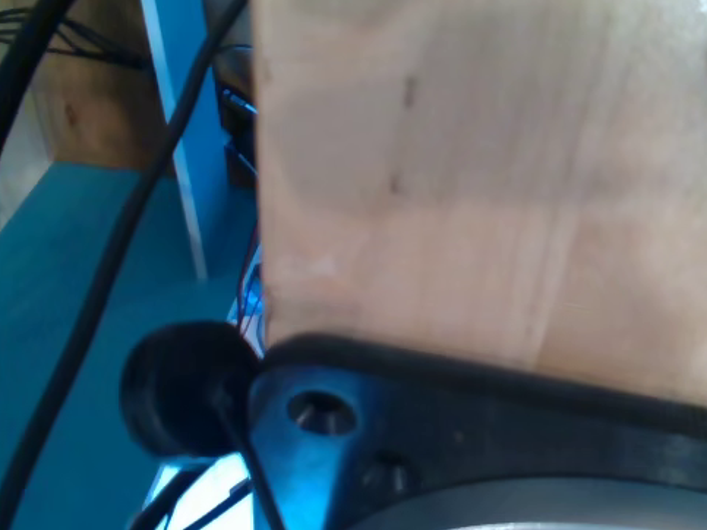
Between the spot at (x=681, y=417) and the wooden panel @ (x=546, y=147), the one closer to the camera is the wooden panel @ (x=546, y=147).
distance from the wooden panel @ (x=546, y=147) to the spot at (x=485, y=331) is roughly 34 mm
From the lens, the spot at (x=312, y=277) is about 131 mm away.
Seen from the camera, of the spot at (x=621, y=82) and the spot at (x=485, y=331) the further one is the spot at (x=485, y=331).
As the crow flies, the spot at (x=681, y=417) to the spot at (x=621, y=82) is 56 mm.
